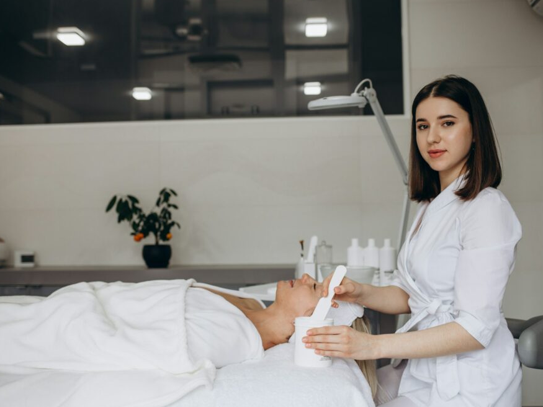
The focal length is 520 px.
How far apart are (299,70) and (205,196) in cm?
95

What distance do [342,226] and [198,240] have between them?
854 mm

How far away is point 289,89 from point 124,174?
112 centimetres

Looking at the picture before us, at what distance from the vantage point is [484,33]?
3.01m

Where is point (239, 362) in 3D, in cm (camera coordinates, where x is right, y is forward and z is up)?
(-9, 137, -42)

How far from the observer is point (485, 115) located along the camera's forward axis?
4.38 feet

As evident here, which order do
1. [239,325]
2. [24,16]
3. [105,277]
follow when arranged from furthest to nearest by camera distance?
1. [24,16]
2. [105,277]
3. [239,325]

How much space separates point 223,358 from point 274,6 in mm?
2411

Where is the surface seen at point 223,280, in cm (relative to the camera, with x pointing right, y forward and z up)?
(-25, 274, -41)

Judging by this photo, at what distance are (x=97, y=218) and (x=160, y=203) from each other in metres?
0.52

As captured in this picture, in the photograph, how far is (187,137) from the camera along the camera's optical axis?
3.11m

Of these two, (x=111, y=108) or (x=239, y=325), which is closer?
(x=239, y=325)

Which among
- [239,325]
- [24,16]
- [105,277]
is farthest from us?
[24,16]

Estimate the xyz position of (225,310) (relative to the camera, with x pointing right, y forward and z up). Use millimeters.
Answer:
(-132, 1485, -308)

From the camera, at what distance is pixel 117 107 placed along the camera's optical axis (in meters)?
3.21

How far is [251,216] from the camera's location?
120 inches

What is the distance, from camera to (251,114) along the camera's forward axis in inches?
123

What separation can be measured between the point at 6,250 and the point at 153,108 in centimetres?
121

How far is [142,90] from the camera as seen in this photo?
126 inches

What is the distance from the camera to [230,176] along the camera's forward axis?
3.08 meters

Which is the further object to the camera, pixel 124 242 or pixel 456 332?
pixel 124 242

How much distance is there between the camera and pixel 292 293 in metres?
1.63
